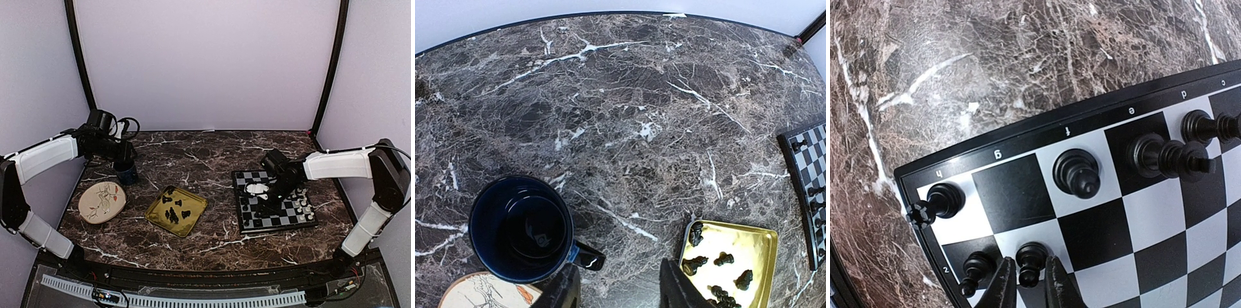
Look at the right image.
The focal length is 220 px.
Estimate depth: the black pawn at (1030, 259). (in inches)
3.4in
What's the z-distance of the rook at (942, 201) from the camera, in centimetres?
9.2cm
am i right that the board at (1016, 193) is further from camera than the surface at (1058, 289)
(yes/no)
yes
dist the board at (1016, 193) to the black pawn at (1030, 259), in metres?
0.030m
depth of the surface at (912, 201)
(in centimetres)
10.4cm
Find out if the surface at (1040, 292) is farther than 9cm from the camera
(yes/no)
no
